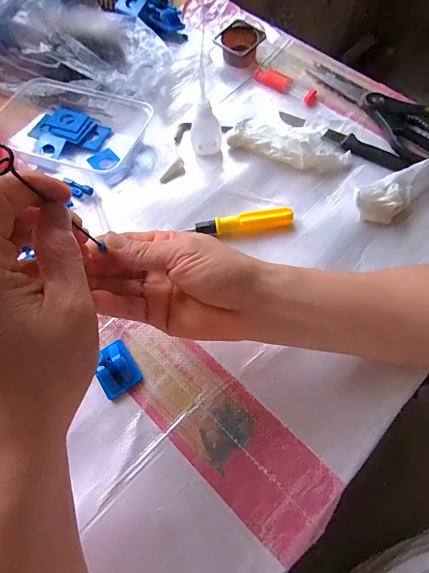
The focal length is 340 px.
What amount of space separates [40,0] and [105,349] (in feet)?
1.237

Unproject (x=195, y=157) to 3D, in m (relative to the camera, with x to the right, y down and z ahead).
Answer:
(-0.023, -0.154, 0.402)

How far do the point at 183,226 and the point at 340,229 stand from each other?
16.4cm

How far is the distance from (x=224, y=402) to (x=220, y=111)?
361 millimetres

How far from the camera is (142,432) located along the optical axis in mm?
286

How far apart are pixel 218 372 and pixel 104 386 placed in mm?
100

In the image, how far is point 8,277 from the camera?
0.466 ft

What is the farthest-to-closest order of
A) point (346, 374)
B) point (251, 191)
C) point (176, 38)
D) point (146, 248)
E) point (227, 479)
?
point (176, 38)
point (251, 191)
point (346, 374)
point (227, 479)
point (146, 248)

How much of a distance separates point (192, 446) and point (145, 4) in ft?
1.813

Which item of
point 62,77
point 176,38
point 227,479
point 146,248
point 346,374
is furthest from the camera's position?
point 176,38

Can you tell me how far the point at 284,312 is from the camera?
23.7 centimetres

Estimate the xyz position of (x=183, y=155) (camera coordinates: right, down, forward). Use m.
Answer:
(-0.038, -0.157, 0.405)

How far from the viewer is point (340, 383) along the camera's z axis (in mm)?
299

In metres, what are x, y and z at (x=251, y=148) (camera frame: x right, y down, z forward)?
(0.043, -0.158, 0.387)

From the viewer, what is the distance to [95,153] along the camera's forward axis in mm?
402

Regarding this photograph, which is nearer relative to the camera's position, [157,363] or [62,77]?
[157,363]

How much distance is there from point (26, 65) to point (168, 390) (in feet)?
1.397

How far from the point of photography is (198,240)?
233 millimetres

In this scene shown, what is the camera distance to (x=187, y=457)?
0.277 m

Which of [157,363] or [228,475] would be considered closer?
[228,475]

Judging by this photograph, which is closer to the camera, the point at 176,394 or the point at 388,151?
the point at 176,394

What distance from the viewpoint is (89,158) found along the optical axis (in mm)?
396

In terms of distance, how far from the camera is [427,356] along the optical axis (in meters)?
0.270
